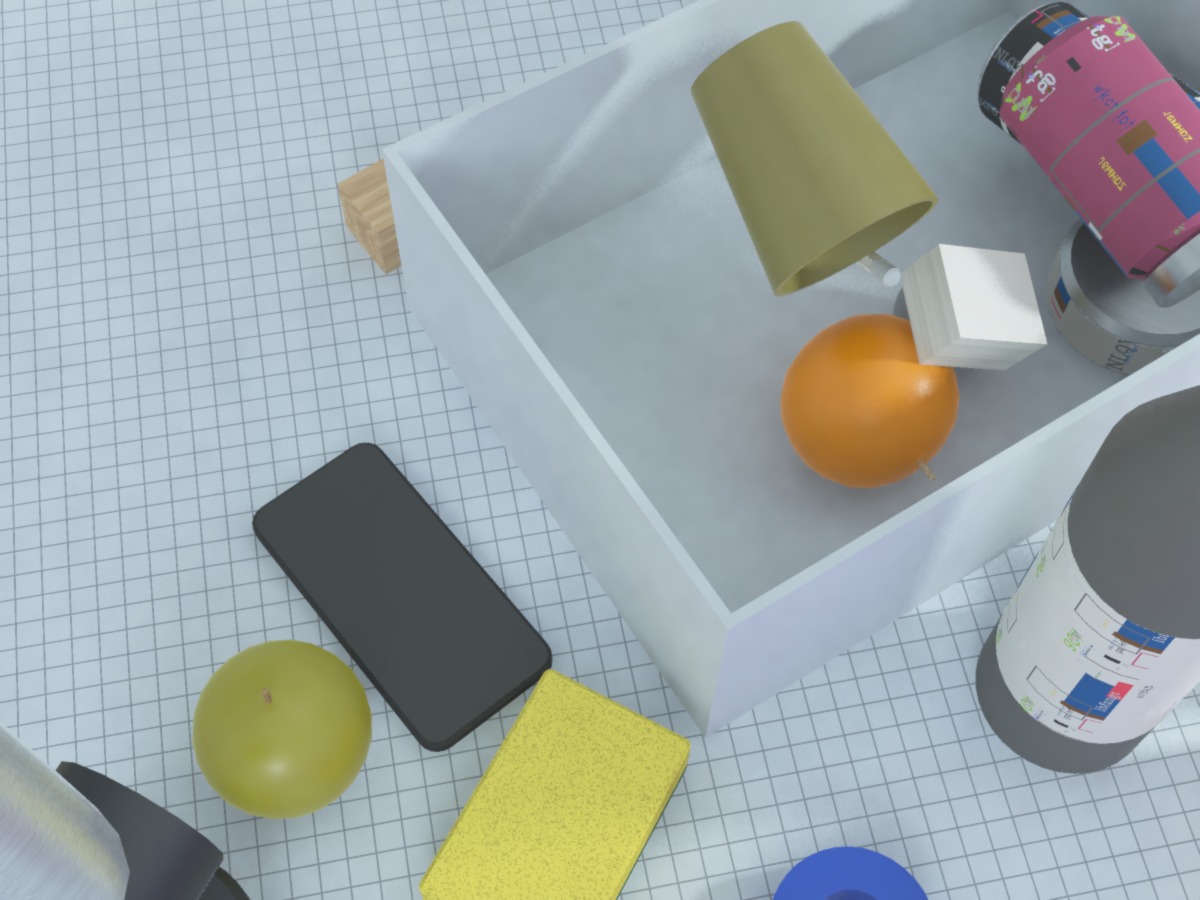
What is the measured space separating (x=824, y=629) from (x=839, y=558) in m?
0.070

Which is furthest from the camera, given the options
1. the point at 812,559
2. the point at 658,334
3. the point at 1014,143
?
the point at 1014,143

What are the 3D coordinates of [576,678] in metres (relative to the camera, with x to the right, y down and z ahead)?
(-0.010, 0.099, 0.689)

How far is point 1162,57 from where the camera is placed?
0.789 metres

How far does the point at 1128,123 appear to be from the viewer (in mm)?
650

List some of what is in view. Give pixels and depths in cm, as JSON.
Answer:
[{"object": "phone", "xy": [402, 596], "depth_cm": 69.8}, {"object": "block", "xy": [972, 308], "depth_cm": 66.2}]

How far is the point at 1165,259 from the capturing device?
0.651m

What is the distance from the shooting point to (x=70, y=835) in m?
0.461

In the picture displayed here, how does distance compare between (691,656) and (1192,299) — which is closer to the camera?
(691,656)

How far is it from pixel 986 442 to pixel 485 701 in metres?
0.265

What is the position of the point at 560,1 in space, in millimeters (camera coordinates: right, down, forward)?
(-22, -249, 881)

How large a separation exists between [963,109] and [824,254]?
197 mm

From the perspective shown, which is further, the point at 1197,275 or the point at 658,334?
the point at 658,334

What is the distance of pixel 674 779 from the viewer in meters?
0.641

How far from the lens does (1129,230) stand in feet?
2.152

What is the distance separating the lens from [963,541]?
663mm

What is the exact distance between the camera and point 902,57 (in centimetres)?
85.2

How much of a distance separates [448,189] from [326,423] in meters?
0.126
